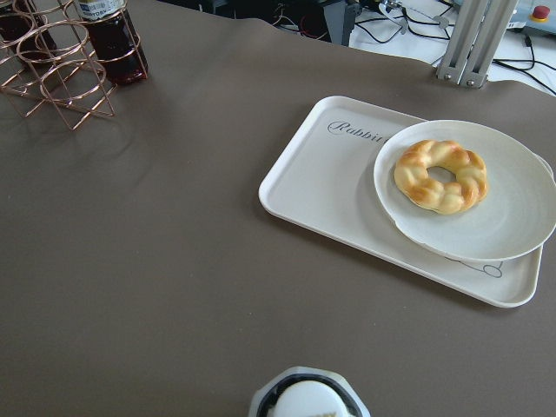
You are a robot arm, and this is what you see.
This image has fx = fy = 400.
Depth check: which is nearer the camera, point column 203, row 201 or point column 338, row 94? Point column 203, row 201.
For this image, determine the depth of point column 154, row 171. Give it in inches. 20.3 in.
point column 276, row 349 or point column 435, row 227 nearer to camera Point column 276, row 349.
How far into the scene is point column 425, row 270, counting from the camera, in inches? 16.5 in.
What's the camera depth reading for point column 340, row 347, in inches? 14.9 in.
